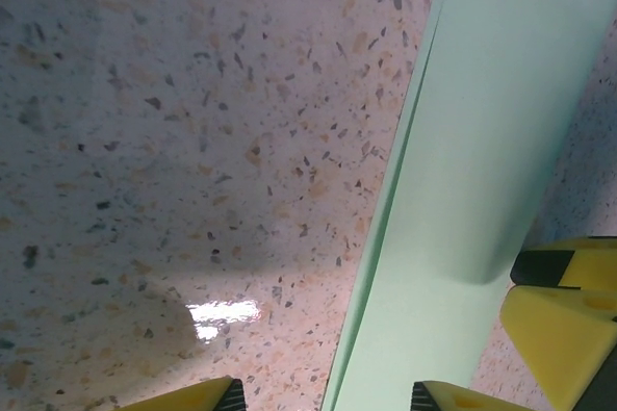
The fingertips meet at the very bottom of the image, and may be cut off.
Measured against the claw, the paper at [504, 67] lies right.
